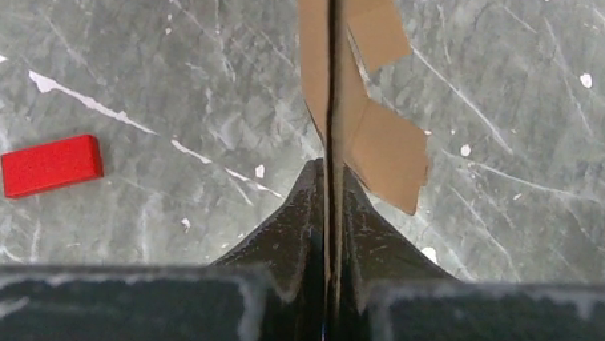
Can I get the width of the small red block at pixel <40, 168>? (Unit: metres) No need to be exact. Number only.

0.03

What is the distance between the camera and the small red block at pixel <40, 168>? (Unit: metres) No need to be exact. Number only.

0.33

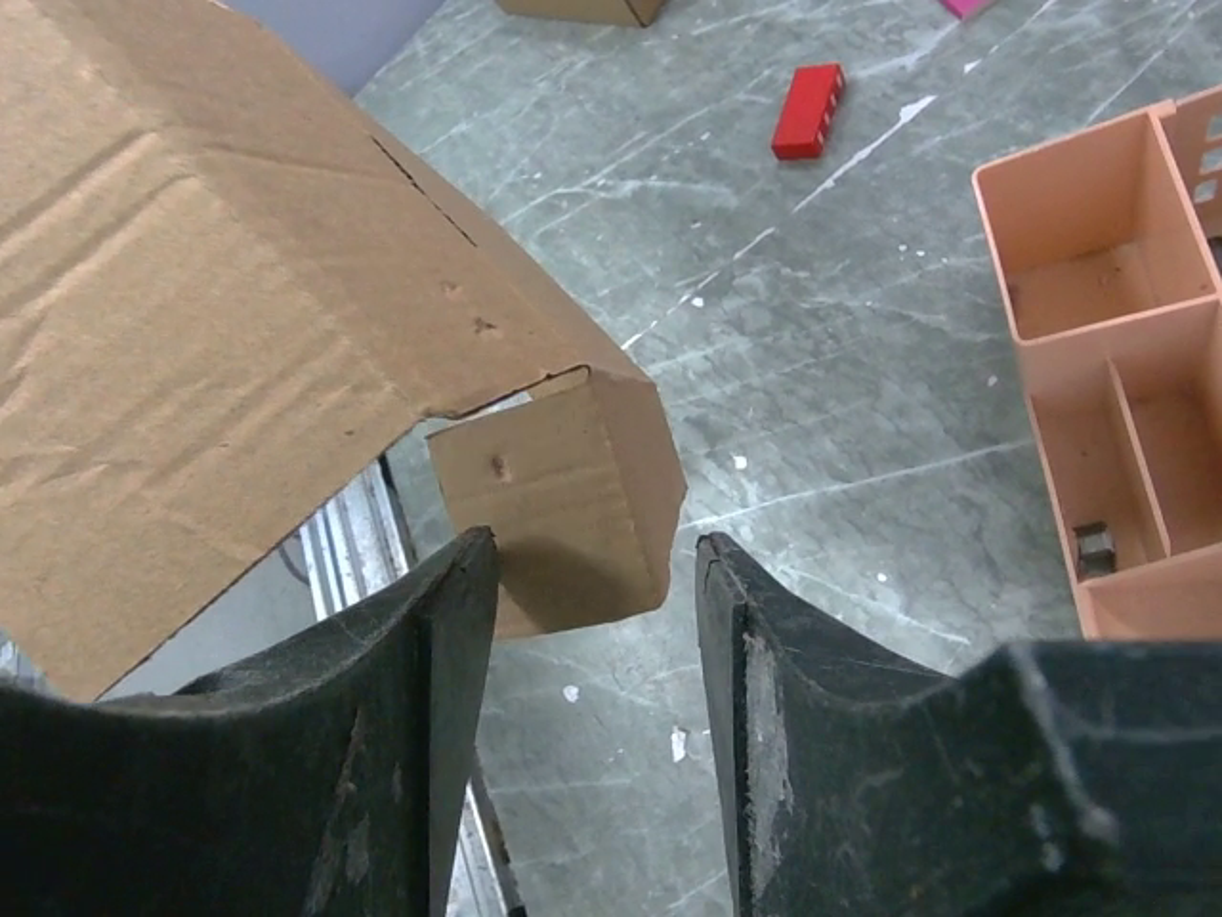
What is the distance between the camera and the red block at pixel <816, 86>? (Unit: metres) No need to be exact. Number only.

0.45

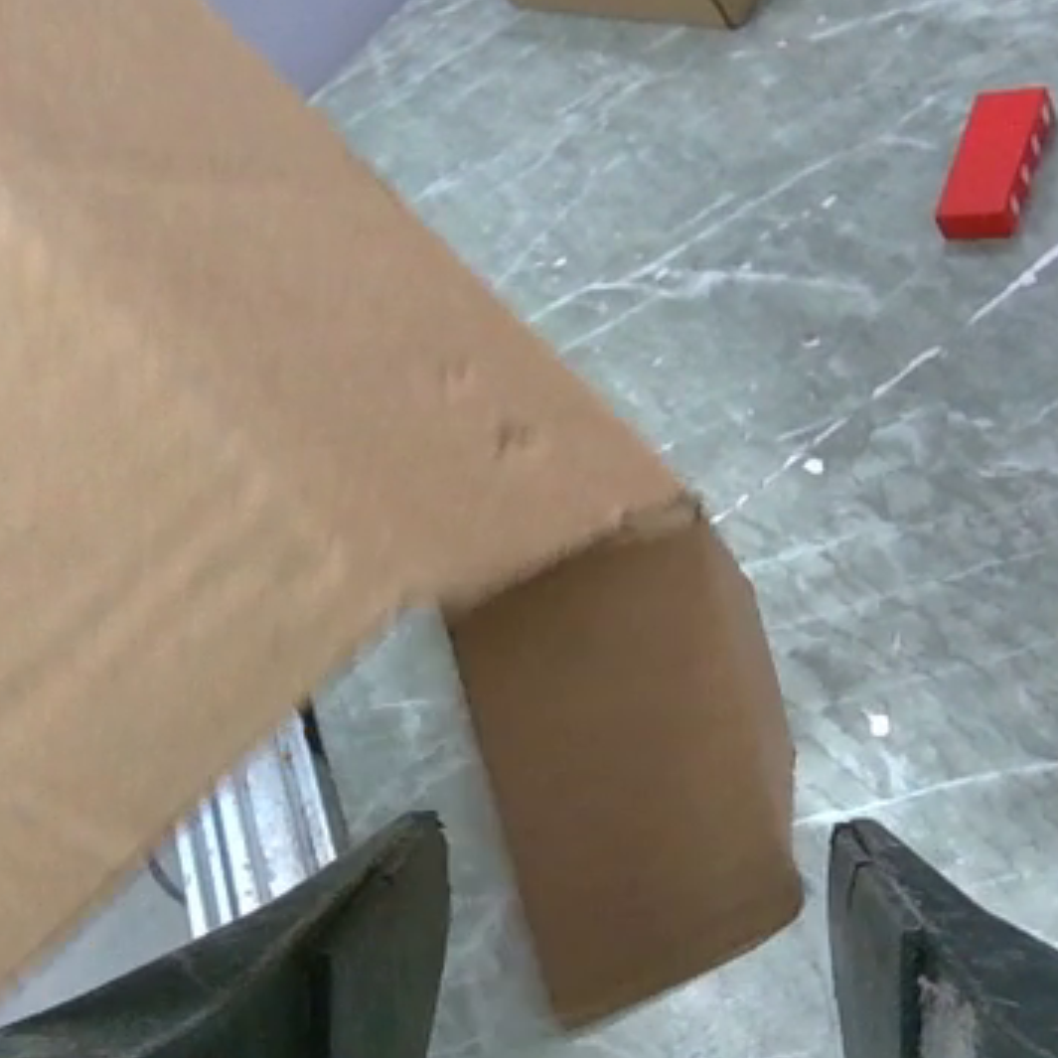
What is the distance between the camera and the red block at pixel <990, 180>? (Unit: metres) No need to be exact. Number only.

0.44

